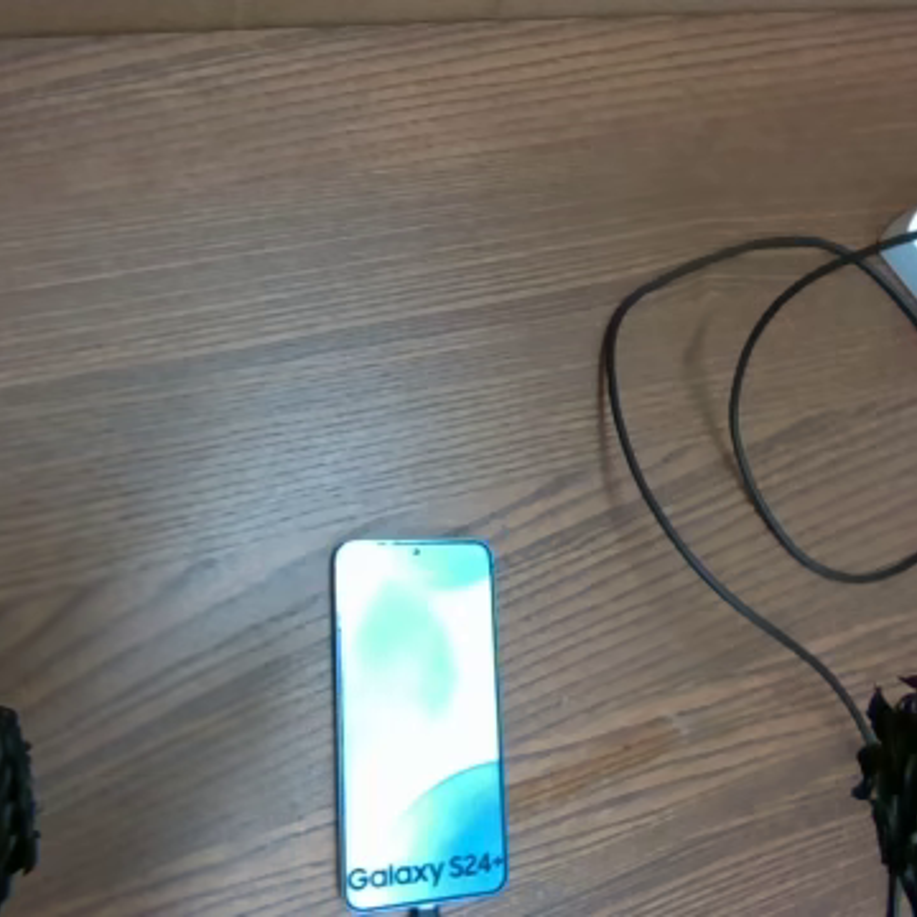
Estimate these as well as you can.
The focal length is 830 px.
tool tip to the phone at [413, 587] along axis: 24.5 cm
